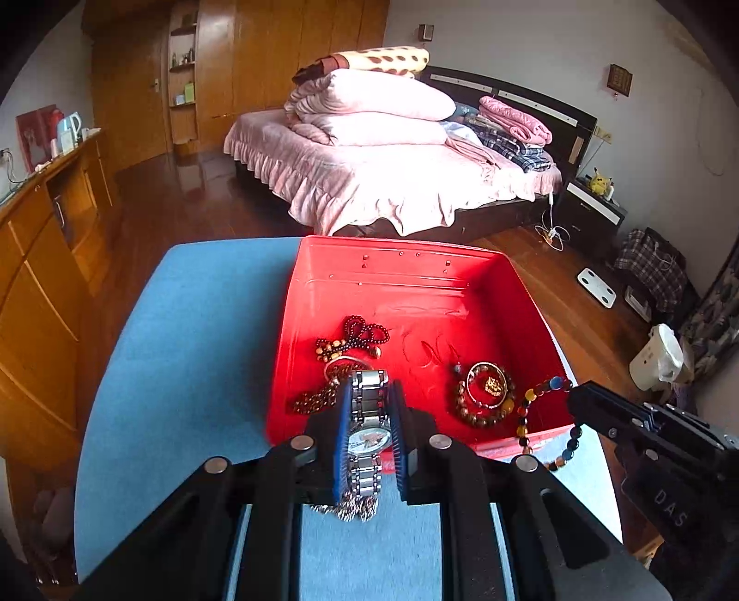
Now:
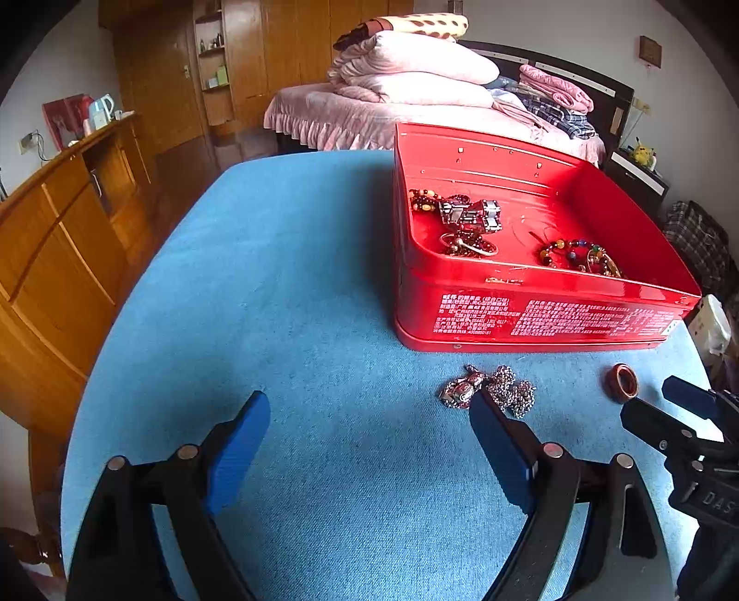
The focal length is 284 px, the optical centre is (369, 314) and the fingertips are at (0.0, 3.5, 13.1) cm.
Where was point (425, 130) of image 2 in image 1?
[331, 242]
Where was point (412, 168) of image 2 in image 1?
[320, 274]
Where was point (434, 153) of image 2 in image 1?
[340, 261]
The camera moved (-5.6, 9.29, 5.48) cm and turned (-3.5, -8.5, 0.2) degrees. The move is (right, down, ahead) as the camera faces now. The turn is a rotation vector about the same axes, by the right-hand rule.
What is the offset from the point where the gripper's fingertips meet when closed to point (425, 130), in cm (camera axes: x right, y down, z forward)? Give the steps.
Match in image 1: (331, 242)
Lens distortion: too large to triangulate
Estimated depth ≈ 24.6 cm
Right of the camera ≈ 5.8 cm
Down from the camera ≈ -19.2 cm
Offset = (right, down, depth) − fingertips = (5.8, -19.2, 24.6) − (0.0, 3.5, 13.1) = (5.8, -22.7, 11.5) cm
Is that point where the fingertips would close? no
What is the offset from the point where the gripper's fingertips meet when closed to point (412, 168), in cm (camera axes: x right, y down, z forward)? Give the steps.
Match in image 1: (320, 274)
Lens distortion: too large to triangulate
Estimated depth ≈ 28.3 cm
Right of the camera ≈ 4.8 cm
Down from the camera ≈ -16.2 cm
Offset = (right, down, depth) − fingertips = (4.8, -16.2, 28.3) − (0.0, 3.5, 13.1) = (4.8, -19.7, 15.2) cm
Is that point where the fingertips would close? no
